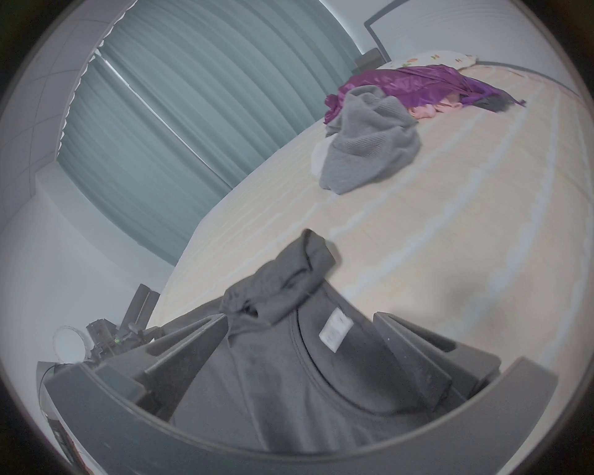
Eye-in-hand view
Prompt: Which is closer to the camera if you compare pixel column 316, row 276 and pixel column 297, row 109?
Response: pixel column 316, row 276

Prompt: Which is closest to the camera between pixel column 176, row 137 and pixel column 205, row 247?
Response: pixel column 205, row 247

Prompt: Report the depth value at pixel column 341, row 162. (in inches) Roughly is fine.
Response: 10 in

